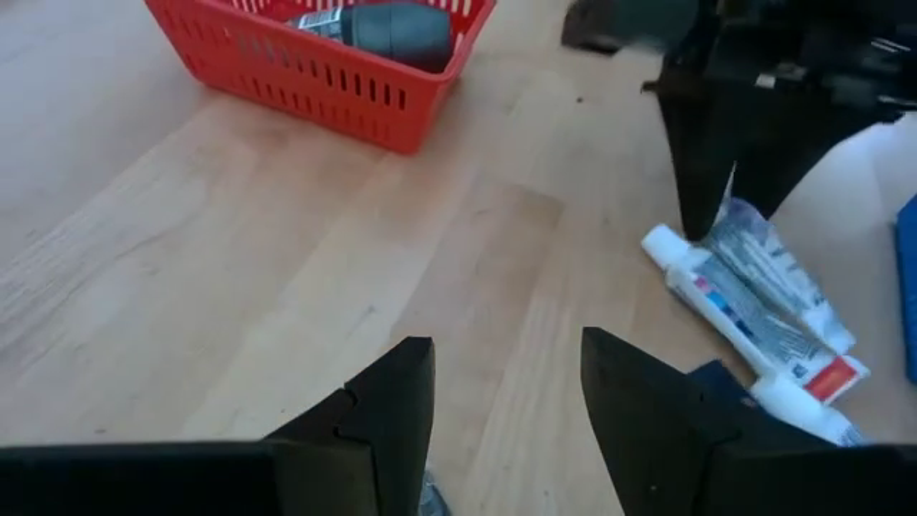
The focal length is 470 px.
### From the camera's view, to which side is the white tube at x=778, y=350 displaced from the gripper, left or right?
right

### Hit the white tube sideways toward the nearest side edge of the frame. Which way is that, right or left?
right

